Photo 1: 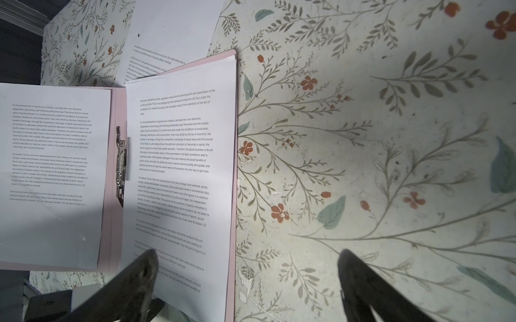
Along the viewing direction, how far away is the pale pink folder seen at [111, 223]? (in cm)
31.6 cm
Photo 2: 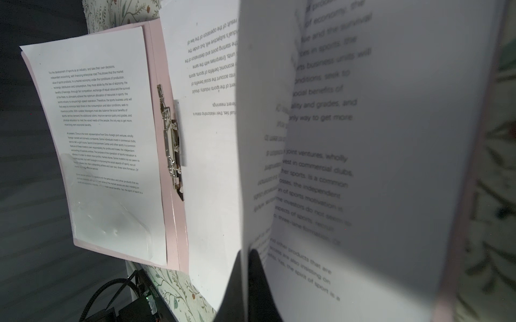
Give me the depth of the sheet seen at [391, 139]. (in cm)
7.8 cm
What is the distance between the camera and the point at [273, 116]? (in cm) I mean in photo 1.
19.5 cm
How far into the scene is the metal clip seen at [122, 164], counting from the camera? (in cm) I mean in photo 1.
30.5 cm
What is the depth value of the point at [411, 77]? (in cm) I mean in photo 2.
7.0 cm
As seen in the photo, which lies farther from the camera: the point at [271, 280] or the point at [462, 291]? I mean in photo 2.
the point at [271, 280]
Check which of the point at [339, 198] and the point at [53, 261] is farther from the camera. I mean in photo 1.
the point at [53, 261]
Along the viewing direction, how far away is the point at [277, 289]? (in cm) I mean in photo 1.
18.4 cm
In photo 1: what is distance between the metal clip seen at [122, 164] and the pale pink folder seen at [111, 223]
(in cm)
10.1 cm
